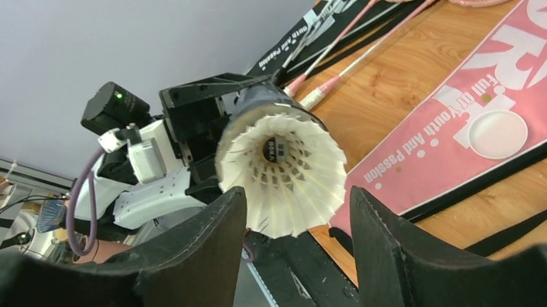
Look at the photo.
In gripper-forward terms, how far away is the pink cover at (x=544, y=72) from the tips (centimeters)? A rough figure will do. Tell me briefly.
Around 26 centimetres forward.

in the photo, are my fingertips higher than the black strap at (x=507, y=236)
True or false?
True.

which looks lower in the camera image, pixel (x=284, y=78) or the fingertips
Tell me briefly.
In the camera image, the fingertips appear lower than pixel (x=284, y=78).

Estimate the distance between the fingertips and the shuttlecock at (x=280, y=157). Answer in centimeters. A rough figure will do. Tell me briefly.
roughly 5 centimetres

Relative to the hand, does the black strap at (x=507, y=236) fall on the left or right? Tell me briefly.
Right, no doubt.

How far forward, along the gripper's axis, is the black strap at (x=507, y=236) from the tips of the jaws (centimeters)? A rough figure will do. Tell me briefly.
Looks like 8 centimetres.

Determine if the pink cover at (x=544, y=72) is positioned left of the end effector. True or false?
False.

